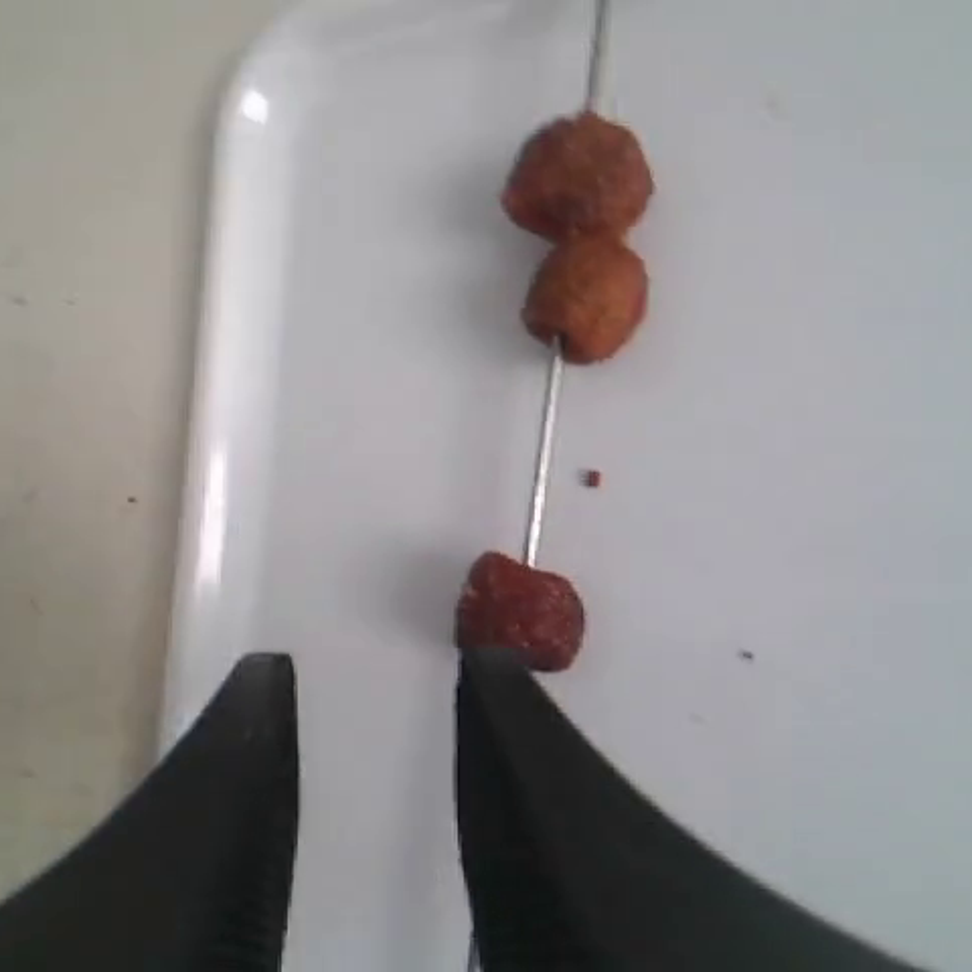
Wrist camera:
Q: Quick check: if the gripper pushes 0.14 meters straight ahead, do the fingertips stop short of the thin metal skewer at (543, 466)? Write 1 for yes and 0 for no.
A: 0
Q: To get the white tray at (800, 434) over to the thin metal skewer at (543, 466), would it have to go right or left in the image?
A: Left
Q: As seen in this image, should the gripper go down or up to get clear of the white tray at (800, 434)?
A: Down
